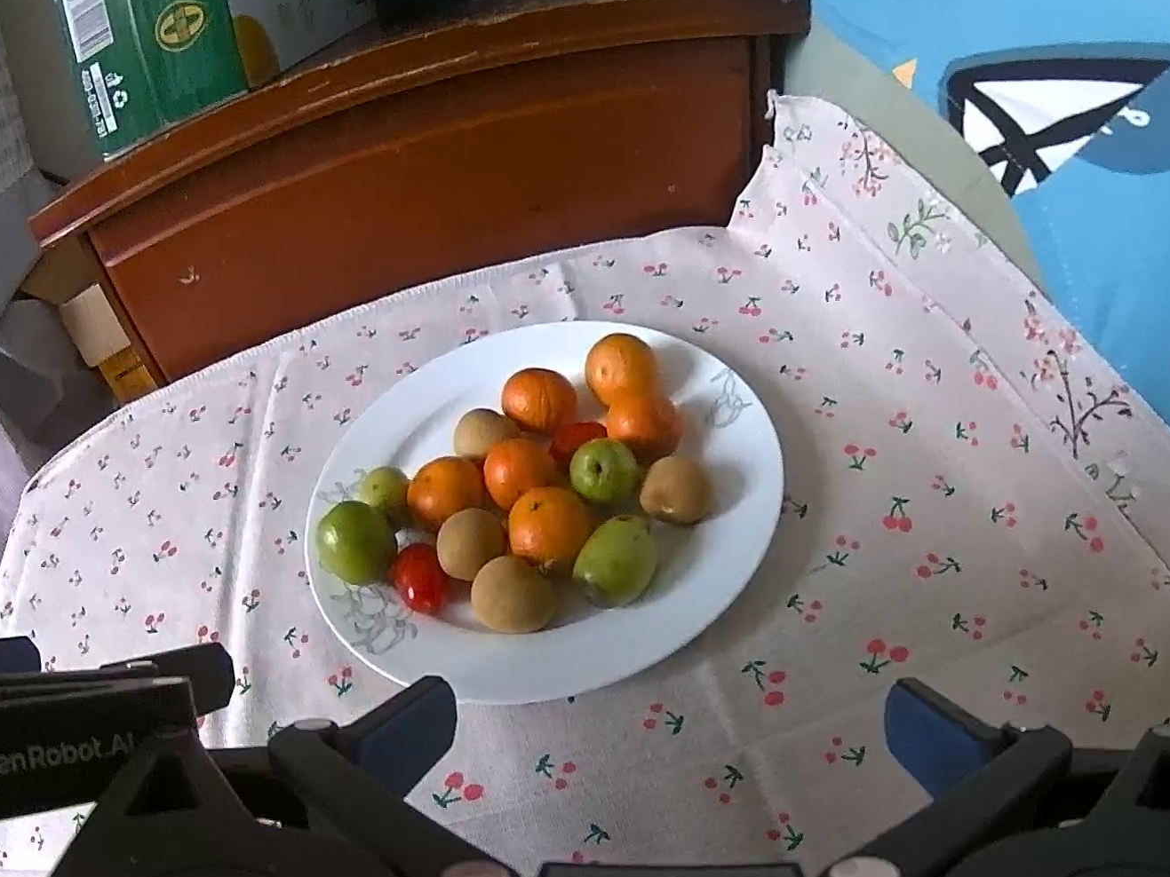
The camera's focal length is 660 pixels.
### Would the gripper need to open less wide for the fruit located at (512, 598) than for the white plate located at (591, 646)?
yes

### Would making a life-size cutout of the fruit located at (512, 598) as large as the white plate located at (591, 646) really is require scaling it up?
yes

